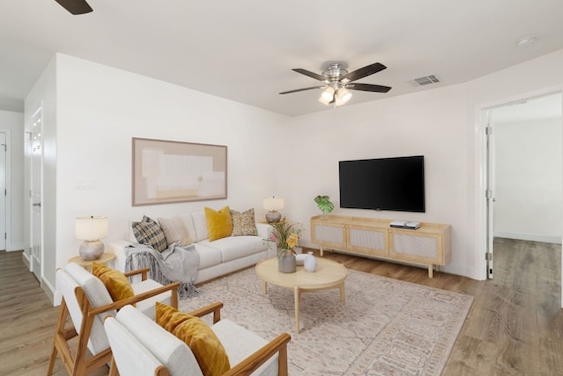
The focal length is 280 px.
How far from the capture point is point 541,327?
2596 mm

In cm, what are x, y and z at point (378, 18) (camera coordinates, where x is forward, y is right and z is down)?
(233, 81, -143)

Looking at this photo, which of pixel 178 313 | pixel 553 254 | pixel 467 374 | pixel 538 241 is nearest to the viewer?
pixel 178 313

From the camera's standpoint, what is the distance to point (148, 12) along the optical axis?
87.9 inches

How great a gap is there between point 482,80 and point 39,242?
6384 millimetres

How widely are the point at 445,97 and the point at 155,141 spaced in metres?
4.24

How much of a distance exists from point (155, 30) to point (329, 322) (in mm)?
3175

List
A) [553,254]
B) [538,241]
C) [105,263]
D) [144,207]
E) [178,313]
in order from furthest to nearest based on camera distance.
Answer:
[538,241]
[553,254]
[144,207]
[105,263]
[178,313]

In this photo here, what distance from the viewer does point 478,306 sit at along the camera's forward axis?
304 centimetres

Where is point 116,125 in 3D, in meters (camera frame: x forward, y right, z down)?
(3.50, -2.07, -0.78)

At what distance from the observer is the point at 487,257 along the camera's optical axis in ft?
12.7

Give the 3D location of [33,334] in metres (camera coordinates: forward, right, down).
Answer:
(2.57, -2.25, 1.32)

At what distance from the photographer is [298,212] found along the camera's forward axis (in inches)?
237

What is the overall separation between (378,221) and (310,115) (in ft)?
8.19

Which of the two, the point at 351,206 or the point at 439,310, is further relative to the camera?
the point at 351,206

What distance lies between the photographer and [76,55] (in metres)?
3.08

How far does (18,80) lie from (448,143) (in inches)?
242

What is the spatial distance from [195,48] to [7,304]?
3.51 metres

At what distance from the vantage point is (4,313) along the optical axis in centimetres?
295

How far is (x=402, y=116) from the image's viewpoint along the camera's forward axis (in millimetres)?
4554

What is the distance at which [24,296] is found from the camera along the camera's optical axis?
3364 mm

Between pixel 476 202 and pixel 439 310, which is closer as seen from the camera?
pixel 439 310

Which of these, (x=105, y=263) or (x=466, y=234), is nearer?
(x=105, y=263)
